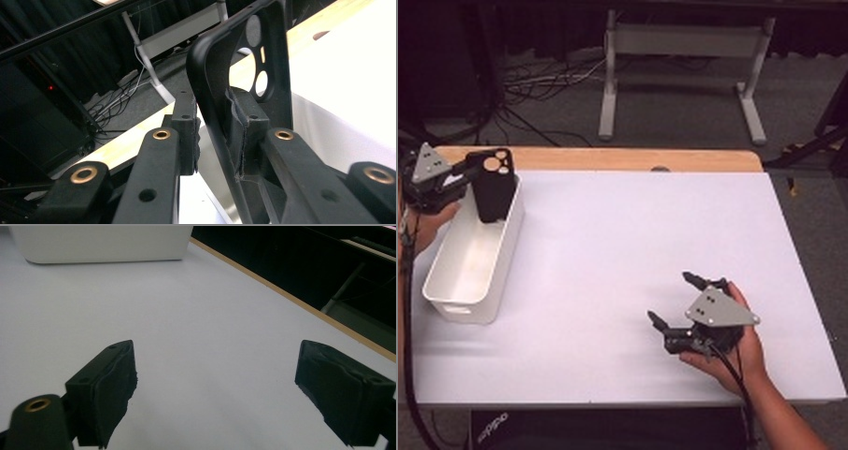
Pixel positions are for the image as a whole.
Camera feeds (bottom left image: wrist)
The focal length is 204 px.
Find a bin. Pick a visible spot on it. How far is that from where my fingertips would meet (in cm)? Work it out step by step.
Where the fingertips would meet: pixel (213, 349), depth ≈ 11.2 cm
Bin: pixel (100, 244), depth ≈ 29.4 cm
Forward = object depth − fingertip depth = 29.4 − 11.2 = 18.2 cm
Right of the fingertips ≈ -15.0 cm
Down from the fingertips ≈ -14.3 cm
Distance = √(forward² + right² + down²) = √(18.2² + (-15.0)² + (-14.3)²) = 27.6 cm
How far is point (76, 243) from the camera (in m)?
0.274
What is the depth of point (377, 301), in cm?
145.4
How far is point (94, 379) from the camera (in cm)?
6.2
